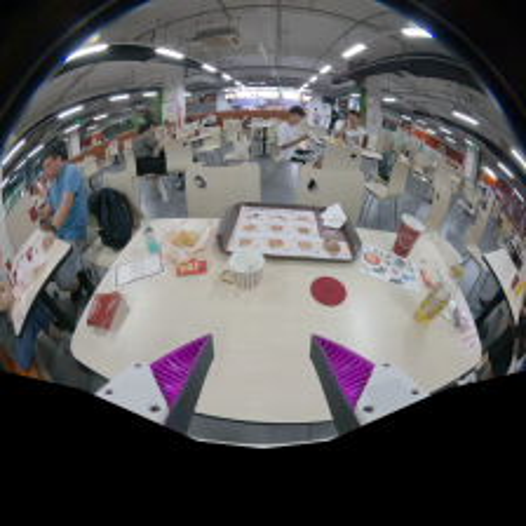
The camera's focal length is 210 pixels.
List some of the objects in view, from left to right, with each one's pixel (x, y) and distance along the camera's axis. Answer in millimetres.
1. beige chair: [97, 254], 1054 mm
2. red fries box: [104, 306], 369 mm
3. black backpack: [111, 207], 931 mm
4. small clear bottle: [146, 228], 525 mm
5. food in paper wrapper: [184, 243], 545 mm
6. beige chair: [210, 191], 875 mm
7. beige chair: [212, 146], 3124 mm
8. brown serving tray: [228, 221], 642 mm
9. white striped cup: [247, 266], 492 mm
10. beige chair: [315, 186], 856 mm
11. red round coaster: [325, 290], 477 mm
12. crumpled white napkin: [334, 217], 676 mm
13. beige chair: [336, 158], 1567 mm
14. beige chair: [395, 184], 1628 mm
15. red paper cup: [409, 228], 508 mm

